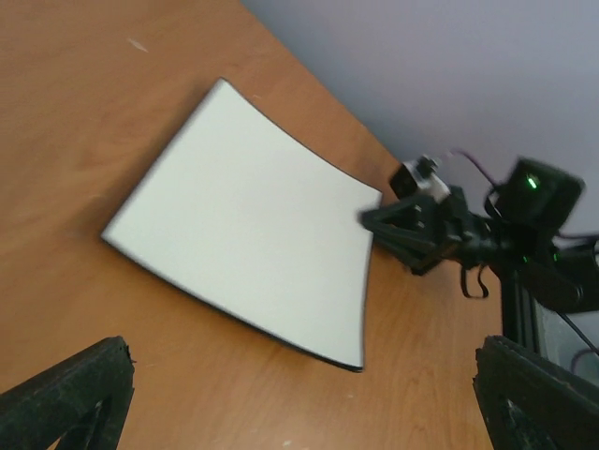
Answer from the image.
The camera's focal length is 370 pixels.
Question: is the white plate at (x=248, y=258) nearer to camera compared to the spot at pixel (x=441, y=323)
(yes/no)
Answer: yes

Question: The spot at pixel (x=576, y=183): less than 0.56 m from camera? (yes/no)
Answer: yes

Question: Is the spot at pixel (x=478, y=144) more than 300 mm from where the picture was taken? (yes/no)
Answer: yes

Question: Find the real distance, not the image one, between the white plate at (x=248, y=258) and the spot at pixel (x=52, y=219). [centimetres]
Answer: 13.7 cm

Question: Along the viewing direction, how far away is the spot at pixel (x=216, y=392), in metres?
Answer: 0.249 m

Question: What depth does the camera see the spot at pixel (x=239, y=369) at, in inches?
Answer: 10.5 in

